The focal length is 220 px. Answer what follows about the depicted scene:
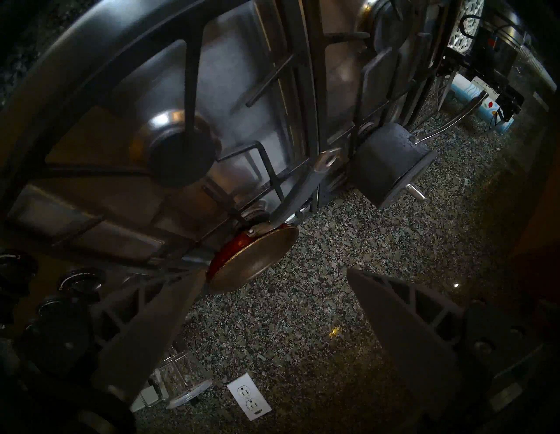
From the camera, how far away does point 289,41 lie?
0.494 feet

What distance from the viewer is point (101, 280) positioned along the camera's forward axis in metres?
0.24

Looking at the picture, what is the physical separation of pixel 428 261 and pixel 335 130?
43.2 centimetres

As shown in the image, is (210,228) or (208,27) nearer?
(208,27)

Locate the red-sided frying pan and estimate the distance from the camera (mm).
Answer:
[254,260], 447 mm

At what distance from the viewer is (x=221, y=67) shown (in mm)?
170

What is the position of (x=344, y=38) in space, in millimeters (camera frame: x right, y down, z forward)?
(63, -163, 172)

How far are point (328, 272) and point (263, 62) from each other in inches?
18.94

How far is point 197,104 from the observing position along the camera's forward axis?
0.18 metres

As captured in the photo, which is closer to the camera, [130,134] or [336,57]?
[130,134]

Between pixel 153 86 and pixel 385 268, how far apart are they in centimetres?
57.4

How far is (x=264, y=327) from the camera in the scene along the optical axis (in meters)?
0.53

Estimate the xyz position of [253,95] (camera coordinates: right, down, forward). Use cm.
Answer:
(-2.0, -10.4, 17.7)

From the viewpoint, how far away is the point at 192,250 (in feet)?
1.08

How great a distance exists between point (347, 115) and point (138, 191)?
28.8 cm

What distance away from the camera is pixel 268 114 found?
23.7 cm

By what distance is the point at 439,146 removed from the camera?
0.59 meters
